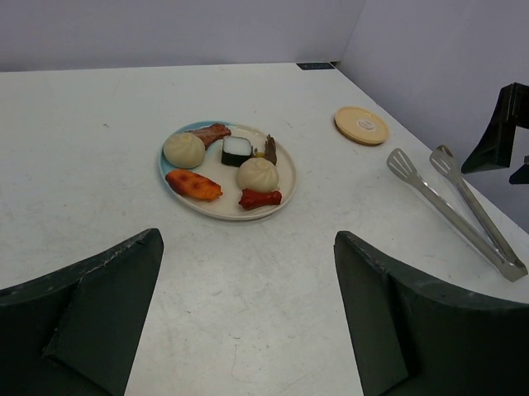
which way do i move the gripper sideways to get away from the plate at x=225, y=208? Right.
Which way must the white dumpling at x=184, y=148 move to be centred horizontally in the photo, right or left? Right.
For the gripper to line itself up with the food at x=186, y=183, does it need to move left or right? Left.
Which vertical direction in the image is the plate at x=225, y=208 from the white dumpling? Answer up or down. Down.
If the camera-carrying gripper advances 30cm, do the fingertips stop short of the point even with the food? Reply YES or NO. NO.
